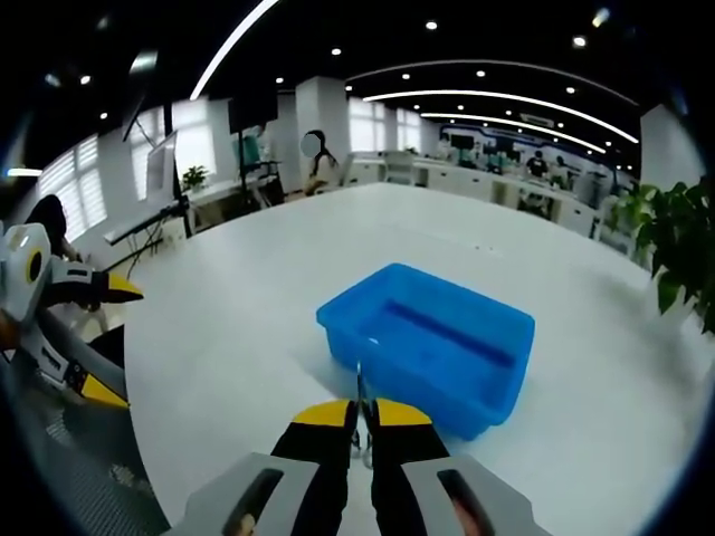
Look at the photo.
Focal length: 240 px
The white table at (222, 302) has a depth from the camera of 11.6 inches.
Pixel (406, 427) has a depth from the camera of 3.0 inches.
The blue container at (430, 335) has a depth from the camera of 9.2 inches.
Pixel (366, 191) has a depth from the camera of 35.9 inches.
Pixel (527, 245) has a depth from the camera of 17.9 inches.
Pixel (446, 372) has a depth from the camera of 7.6 inches.
